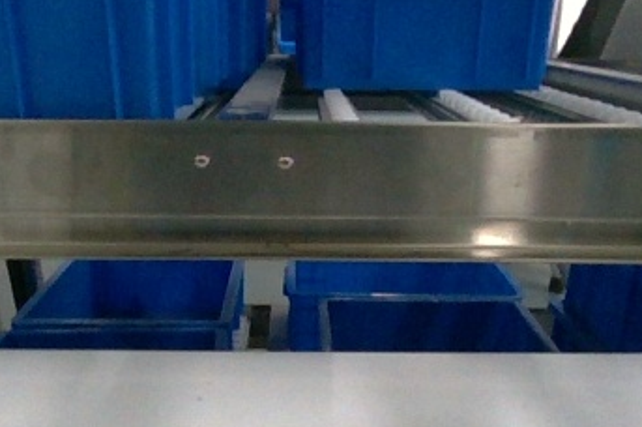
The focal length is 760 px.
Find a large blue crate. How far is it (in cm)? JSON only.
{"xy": [390, 17], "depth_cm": 94.5}
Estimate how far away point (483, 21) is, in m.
0.949
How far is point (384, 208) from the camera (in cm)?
54.2
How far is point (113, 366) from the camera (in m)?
0.584
